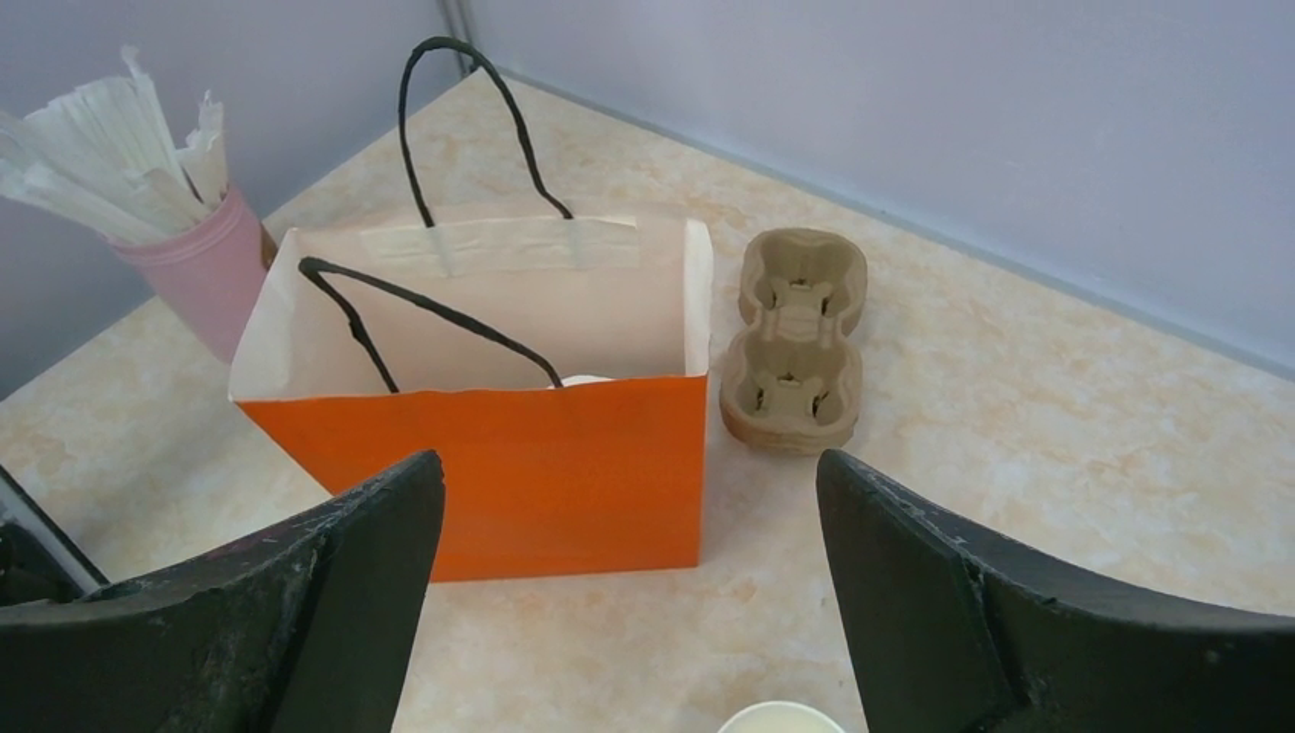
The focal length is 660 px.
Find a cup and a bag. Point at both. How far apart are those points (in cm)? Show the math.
Cup: pixel (200, 268), depth ~ 54.4 cm
Bag: pixel (374, 374), depth ~ 40.3 cm
Offset in the image plane ~ 22.3 cm
Depth offset = 54.4 - 40.3 = 14.1 cm
Distance = sqrt(offset in the image plane**2 + depth offset**2) = sqrt(22.3**2 + 14.1**2) = 26.4 cm
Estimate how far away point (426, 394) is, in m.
0.284
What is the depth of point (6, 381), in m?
0.676
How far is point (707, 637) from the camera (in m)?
0.474
